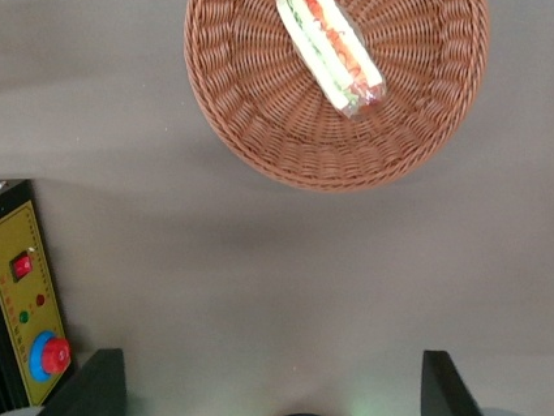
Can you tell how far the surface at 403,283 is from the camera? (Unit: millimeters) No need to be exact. 629 millimetres
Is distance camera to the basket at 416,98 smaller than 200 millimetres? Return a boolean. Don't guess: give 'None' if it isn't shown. false
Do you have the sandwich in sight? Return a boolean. true
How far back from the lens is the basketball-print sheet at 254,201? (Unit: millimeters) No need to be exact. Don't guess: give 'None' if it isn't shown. None
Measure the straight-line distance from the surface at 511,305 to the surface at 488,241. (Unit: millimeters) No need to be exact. 99 millimetres
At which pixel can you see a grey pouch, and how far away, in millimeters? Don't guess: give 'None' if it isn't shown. None
